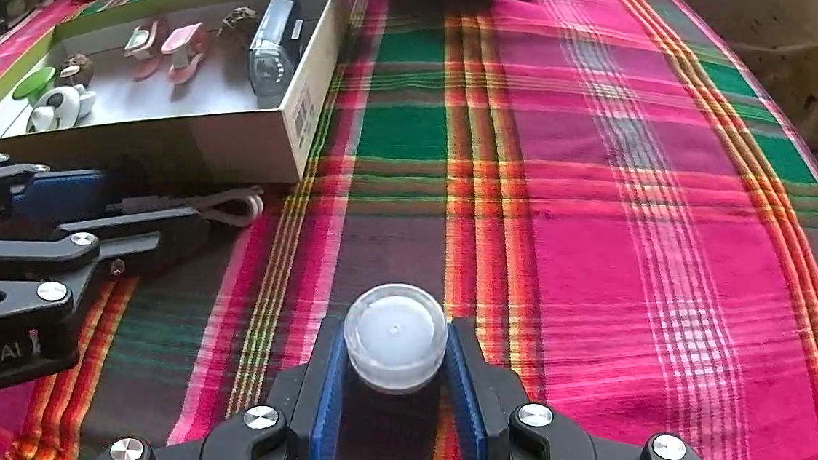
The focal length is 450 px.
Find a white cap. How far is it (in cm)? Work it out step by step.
Position in the image: (396, 327)
Endpoints: (346, 338), (445, 338)
Span in the image = 445 − 346 = 99 px
True span ≈ 2.6 cm
Depth = focal length × true span / span in the image = 450 × 2.6 / 99 = 11.8 cm
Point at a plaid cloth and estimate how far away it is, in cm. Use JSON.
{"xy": [570, 162], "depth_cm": 17.3}
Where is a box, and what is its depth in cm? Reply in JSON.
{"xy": [206, 129], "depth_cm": 15.2}
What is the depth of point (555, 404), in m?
0.113
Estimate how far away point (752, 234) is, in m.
0.144
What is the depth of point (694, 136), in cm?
18.3
